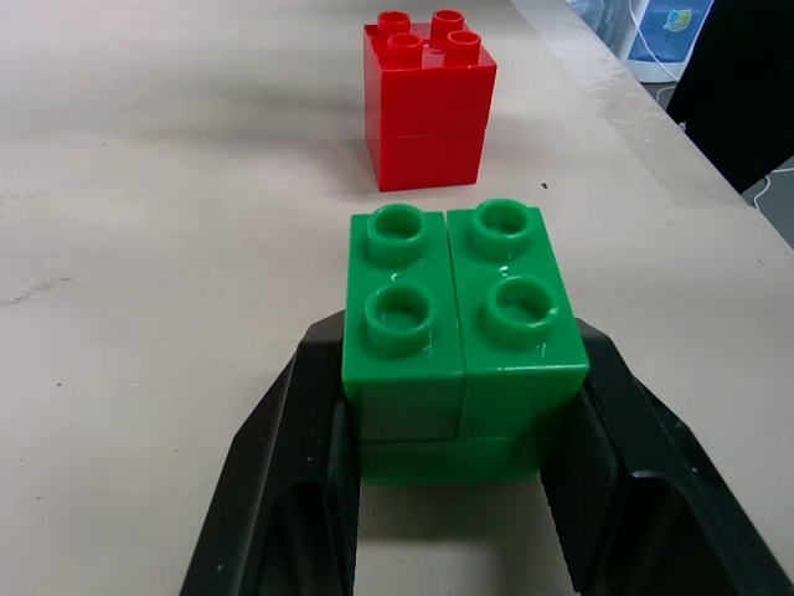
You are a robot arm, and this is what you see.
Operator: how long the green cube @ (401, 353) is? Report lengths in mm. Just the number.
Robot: 38
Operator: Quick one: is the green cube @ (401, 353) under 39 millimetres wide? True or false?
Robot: True.
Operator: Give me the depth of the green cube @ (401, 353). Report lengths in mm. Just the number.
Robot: 66
